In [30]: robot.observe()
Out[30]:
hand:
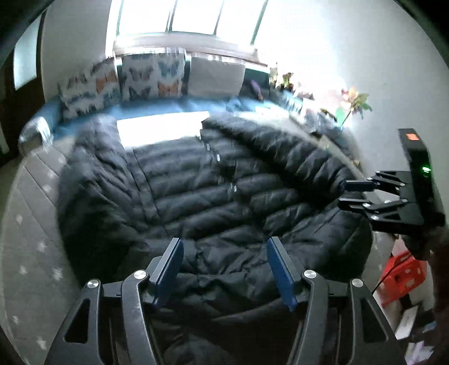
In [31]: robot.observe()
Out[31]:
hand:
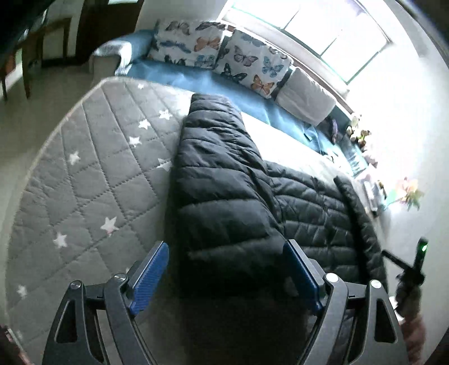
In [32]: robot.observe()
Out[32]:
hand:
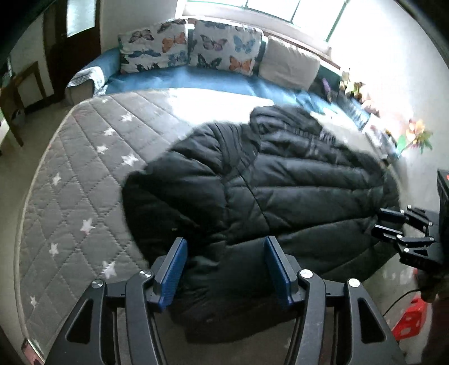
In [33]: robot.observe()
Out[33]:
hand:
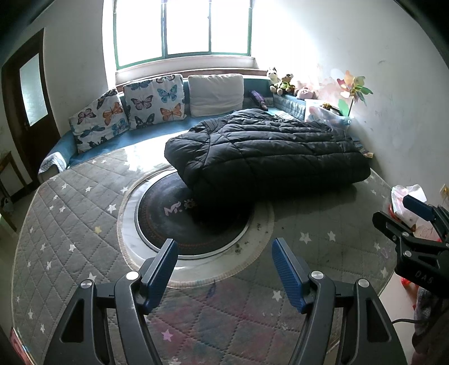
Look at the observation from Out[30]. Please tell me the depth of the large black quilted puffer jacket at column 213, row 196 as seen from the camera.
10.6 inches
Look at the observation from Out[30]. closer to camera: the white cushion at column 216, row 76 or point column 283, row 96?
the white cushion at column 216, row 76
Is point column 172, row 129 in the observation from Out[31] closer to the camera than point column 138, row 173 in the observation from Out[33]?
yes
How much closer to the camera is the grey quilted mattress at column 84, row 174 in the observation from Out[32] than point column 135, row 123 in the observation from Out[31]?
1.7 inches
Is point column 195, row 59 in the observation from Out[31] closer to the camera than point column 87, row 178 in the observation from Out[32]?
no
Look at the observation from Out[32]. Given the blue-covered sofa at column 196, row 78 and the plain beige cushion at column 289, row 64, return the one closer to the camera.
the blue-covered sofa
